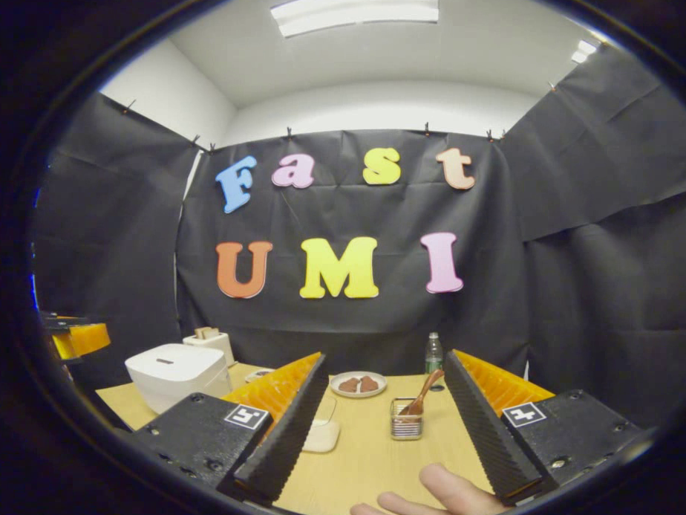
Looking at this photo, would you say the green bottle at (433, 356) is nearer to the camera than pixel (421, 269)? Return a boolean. True
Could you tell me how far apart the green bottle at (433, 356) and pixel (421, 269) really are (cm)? ~44.1 centimetres
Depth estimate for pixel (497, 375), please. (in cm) ~9.2 centimetres
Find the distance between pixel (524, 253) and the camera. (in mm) ~903 millimetres
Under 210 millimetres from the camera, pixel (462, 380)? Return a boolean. True
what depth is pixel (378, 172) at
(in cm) ~112.2 centimetres
